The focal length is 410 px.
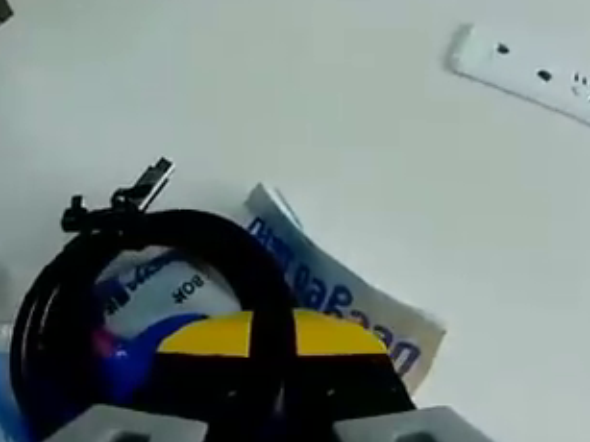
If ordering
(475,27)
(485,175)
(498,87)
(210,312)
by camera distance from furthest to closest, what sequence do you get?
(475,27), (498,87), (485,175), (210,312)

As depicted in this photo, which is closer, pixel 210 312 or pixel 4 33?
pixel 210 312

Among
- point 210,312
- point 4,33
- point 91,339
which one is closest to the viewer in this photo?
point 91,339

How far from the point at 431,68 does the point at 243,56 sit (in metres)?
0.12

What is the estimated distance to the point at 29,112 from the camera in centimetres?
24.3

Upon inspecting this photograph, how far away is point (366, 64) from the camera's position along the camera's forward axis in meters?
0.23

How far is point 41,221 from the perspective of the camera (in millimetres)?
193

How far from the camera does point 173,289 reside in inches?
6.38

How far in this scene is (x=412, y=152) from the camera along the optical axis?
193mm

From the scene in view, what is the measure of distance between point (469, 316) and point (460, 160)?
78 mm

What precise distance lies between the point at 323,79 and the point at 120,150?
0.413ft

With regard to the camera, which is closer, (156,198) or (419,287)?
(419,287)

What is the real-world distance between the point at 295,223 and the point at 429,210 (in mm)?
64

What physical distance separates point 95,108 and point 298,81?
13.5cm

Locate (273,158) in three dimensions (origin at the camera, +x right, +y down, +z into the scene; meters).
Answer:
(-0.010, -0.031, 0.201)

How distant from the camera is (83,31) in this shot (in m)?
0.29

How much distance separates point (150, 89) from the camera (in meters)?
0.24

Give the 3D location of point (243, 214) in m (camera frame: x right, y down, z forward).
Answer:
(-0.023, -0.003, 0.183)

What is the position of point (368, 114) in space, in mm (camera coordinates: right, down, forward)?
(40, -56, 208)

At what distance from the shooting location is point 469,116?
20.1cm

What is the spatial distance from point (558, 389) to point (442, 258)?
0.08m

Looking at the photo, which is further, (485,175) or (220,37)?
(220,37)

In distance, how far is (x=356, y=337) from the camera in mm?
96
